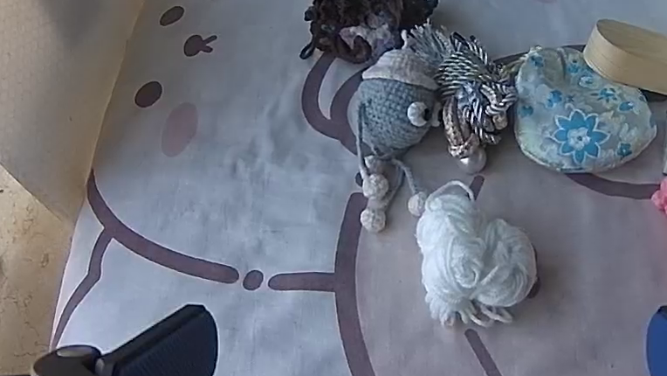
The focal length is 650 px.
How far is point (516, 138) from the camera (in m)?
0.397
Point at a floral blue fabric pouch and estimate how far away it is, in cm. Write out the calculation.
Location: (575, 119)
Edges: (516, 108), (650, 113)
Span in the image = sqrt((650 - 516)^2 + (113 - 108)^2) = 134 px
Physical span: about 8.4 cm
Depth = focal length * physical span / span in the image = 650 * 8.4 / 134 = 40.7 cm
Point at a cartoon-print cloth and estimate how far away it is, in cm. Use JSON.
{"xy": [226, 198], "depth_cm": 40.1}
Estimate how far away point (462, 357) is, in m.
0.334
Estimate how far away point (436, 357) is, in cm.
33.5
